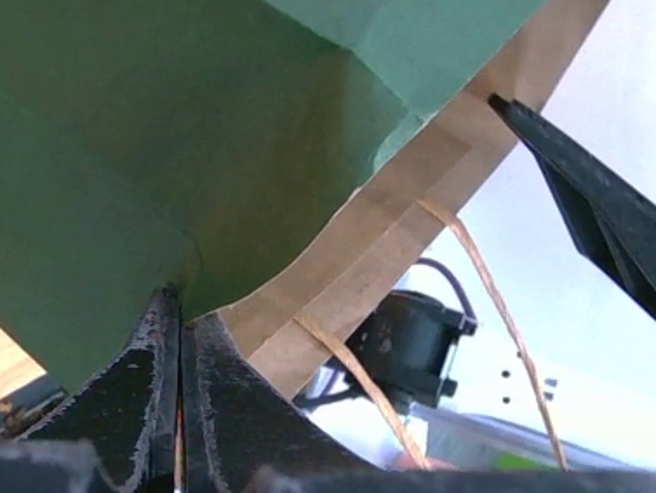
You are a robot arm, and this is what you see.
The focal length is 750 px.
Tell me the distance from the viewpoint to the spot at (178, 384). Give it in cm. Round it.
10 centimeters.
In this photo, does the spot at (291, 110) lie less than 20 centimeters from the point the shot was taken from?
Yes.
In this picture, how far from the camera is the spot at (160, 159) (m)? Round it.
0.12 meters.
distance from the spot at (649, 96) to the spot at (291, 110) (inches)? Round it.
29 inches.
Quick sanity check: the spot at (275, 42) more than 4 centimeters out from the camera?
Yes.
